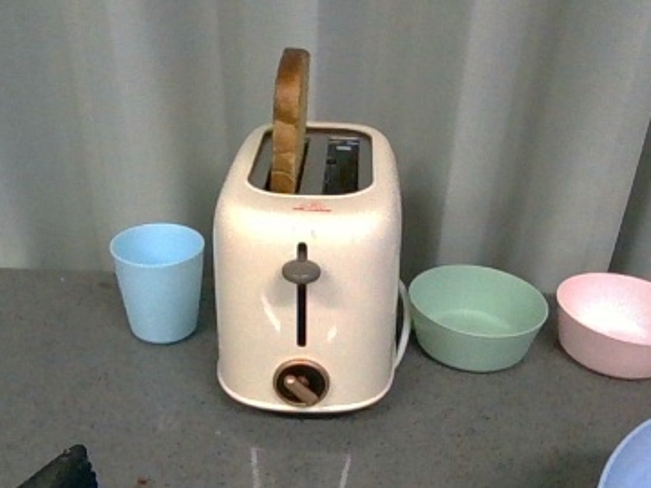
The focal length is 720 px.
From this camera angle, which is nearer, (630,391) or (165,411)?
(165,411)

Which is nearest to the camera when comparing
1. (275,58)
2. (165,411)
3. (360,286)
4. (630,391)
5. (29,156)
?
(360,286)

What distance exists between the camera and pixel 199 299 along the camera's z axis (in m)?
0.688

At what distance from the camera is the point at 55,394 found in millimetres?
557

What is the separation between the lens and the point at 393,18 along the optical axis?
0.653m

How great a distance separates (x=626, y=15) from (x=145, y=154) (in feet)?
1.380

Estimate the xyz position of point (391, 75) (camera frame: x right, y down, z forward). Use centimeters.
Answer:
(6.0, -15.2, 67.6)

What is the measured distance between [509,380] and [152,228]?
1.105ft

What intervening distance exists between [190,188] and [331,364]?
277mm

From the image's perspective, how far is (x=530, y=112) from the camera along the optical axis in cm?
67.6

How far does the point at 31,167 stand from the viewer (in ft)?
2.314

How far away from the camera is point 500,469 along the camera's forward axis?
49.9 cm

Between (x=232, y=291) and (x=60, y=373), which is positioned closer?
(x=232, y=291)

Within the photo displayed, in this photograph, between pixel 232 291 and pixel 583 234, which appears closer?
pixel 232 291

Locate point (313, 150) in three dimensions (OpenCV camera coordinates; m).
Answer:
(-0.010, -0.078, 0.626)

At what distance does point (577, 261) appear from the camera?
70.0 centimetres

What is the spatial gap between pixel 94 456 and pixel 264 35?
14.81 inches

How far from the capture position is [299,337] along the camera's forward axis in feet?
1.626

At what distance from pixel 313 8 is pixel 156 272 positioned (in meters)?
0.256

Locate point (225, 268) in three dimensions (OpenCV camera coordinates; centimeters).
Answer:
(-6.8, 1.7, 49.2)

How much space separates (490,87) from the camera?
2.117 feet

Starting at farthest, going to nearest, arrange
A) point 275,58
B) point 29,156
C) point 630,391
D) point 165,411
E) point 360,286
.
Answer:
point 29,156 → point 275,58 → point 630,391 → point 165,411 → point 360,286

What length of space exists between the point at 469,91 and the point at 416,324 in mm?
207
